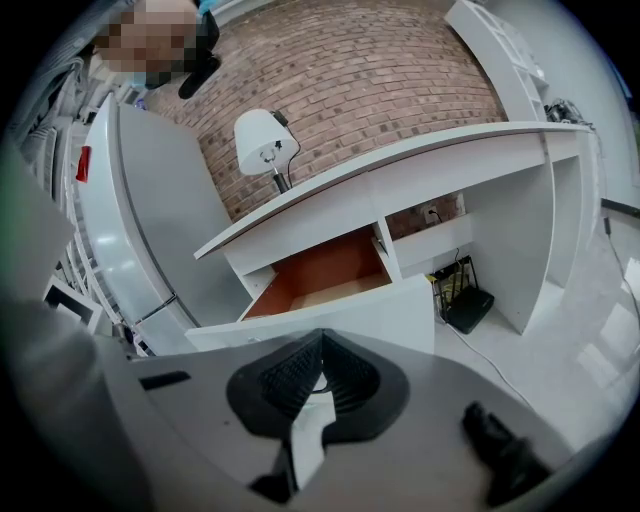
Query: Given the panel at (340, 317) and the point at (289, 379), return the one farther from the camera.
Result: panel at (340, 317)
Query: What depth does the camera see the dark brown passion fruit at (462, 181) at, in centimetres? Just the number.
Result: no dark brown passion fruit in this image
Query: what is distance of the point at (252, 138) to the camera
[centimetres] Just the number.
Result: 36.1
